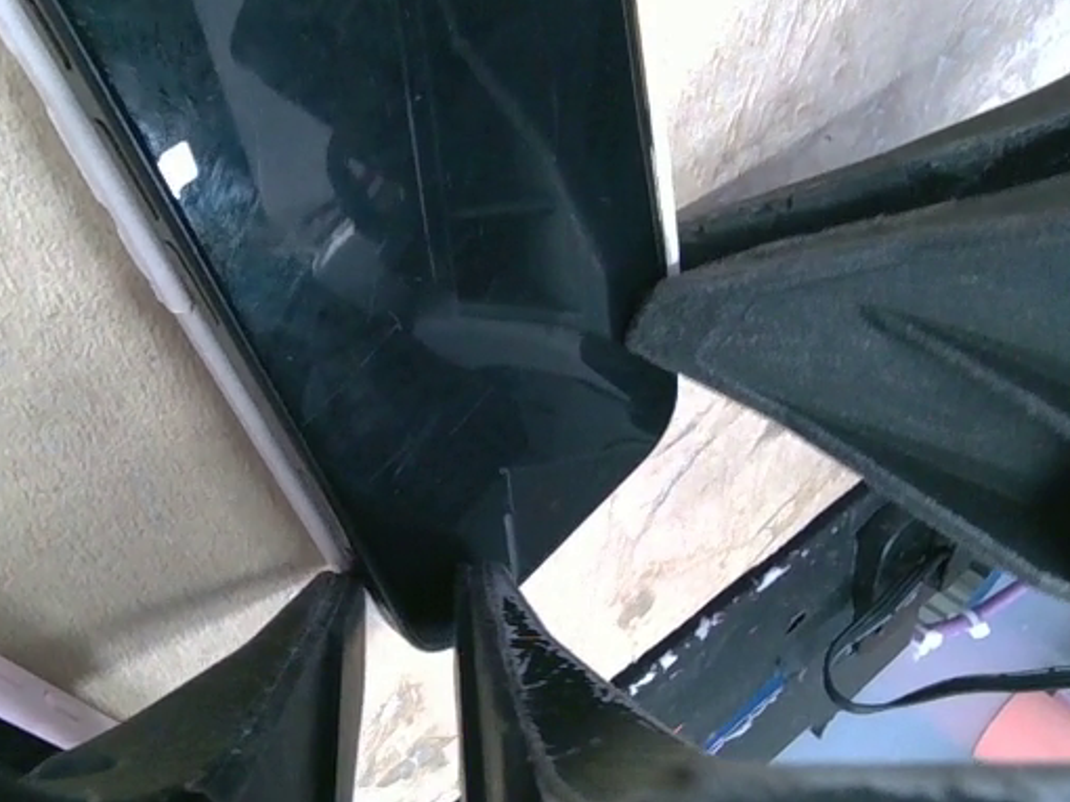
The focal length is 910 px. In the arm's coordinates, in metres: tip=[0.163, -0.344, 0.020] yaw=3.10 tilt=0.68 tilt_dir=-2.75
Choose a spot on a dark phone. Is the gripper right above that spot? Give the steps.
Dark phone: pixel (382, 61)
Spot straight below the gripper: (413, 581)
Gap right in the picture ≈ -0.002 m
Gap up in the picture ≈ 0.080 m
Picture right, in the arm's axes = (cos(yaw), sin(yaw)) = (cos(3.10), sin(3.10)) = (-0.999, 0.042)
Picture up, in the arm's axes = (-sin(yaw), cos(yaw)) = (-0.042, -0.999)
Move = gap right × picture right + gap up × picture up = -0.002 × (-0.999, 0.042) + 0.080 × (-0.042, -0.999) = (-0.001, -0.080) m
Goal = tip + move = (0.163, -0.344) + (-0.001, -0.080) = (0.162, -0.424) m
Distance to move = √((-0.001)² + (-0.080)²) = 0.080 m
Lined up (within 0.02 m)? 0.080 ≥ 0.02, so no
